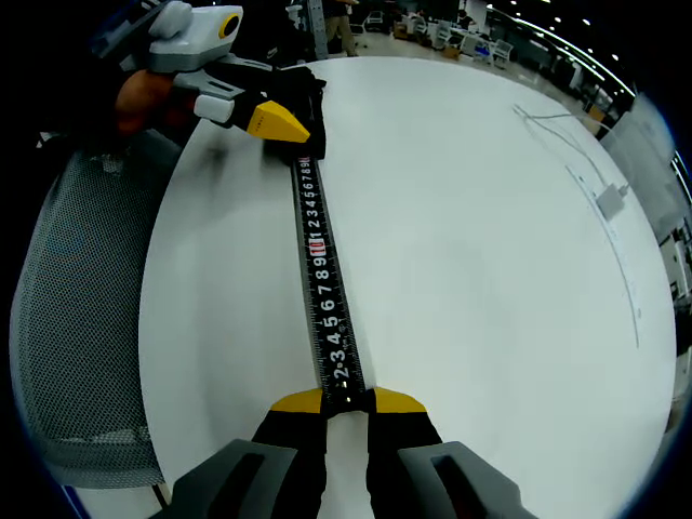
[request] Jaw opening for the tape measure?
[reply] 22 millimetres
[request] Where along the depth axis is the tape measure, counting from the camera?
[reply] 111 millimetres
